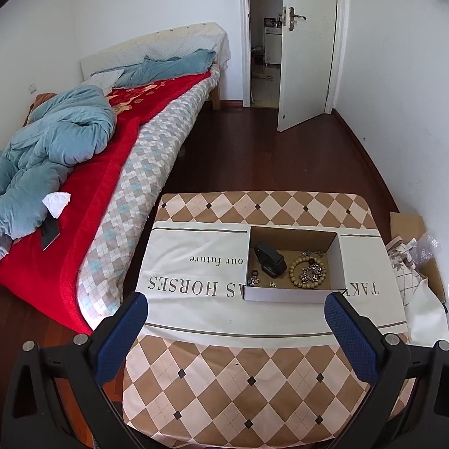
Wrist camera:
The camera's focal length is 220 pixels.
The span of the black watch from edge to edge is 76 millimetres.
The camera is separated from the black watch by 397 millimetres.
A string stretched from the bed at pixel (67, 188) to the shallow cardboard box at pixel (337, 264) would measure 803 millimetres.
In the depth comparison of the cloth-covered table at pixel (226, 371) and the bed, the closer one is the cloth-covered table.
